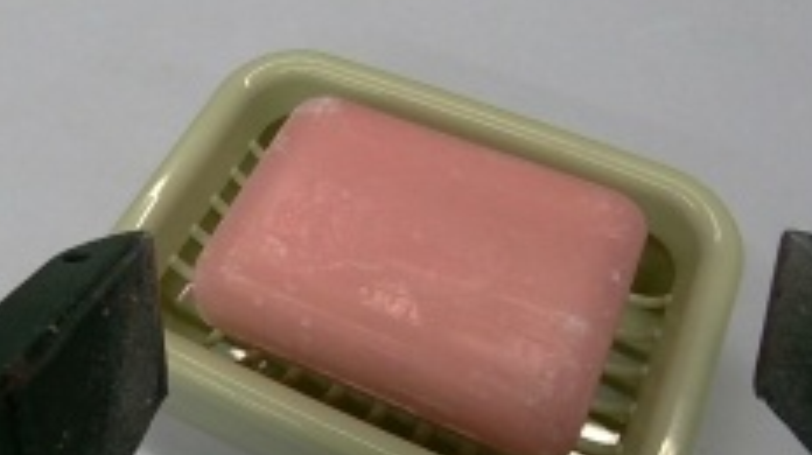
> how wide is the pink soap bar, more than 9 centimetres? (Y/N)
N.
> What depth does the camera see the pink soap bar at? Roughly is fine.
14 centimetres.
> What is the real-world size of the pink soap bar at its longest? Roughly is fine.
7 centimetres.
